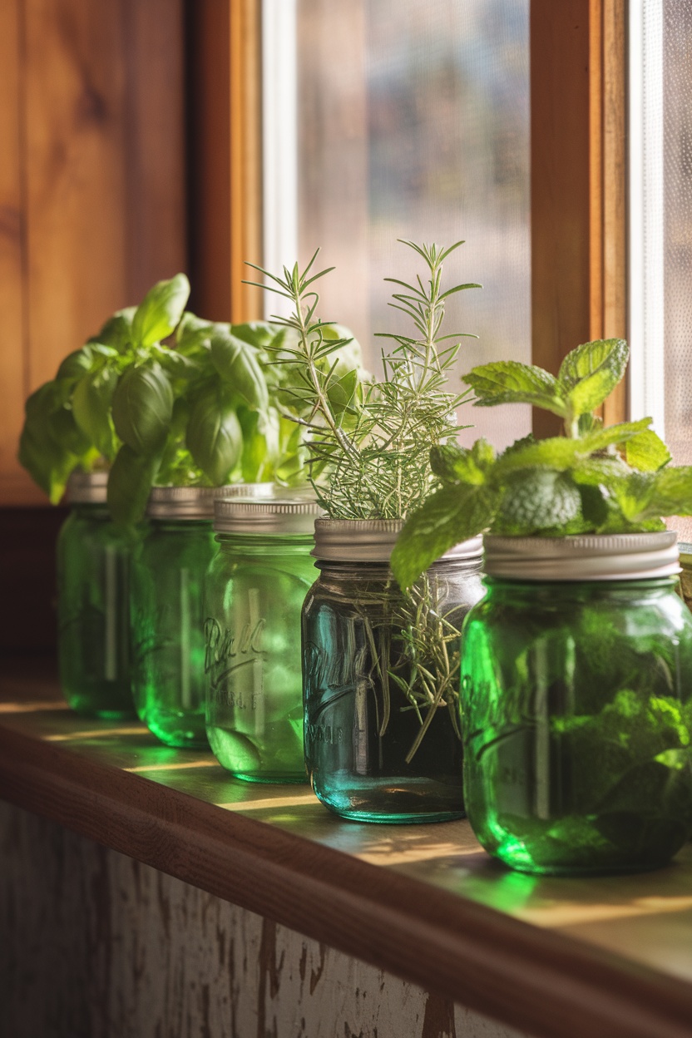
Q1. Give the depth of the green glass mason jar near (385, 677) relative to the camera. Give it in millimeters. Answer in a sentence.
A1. The green glass mason jar near (385, 677) sits 738 mm from the camera.

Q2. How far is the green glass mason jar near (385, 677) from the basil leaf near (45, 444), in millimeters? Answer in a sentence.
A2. A straight line from the green glass mason jar near (385, 677) to the basil leaf near (45, 444) would be 362 mm long.

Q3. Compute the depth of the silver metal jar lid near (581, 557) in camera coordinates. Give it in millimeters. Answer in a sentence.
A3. The silver metal jar lid near (581, 557) is at a depth of 652 mm.

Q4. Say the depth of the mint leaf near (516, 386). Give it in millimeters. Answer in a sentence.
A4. The estimated depth of the mint leaf near (516, 386) from the camera is 721 mm.

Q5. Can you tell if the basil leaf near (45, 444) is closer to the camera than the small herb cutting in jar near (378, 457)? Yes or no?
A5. no

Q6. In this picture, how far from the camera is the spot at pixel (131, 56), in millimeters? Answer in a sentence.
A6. The estimated depth of the spot at pixel (131, 56) from the camera is 1256 mm.

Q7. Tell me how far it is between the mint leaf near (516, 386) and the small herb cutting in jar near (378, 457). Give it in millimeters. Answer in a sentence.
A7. The actual distance between the mint leaf near (516, 386) and the small herb cutting in jar near (378, 457) is close to 75 mm.

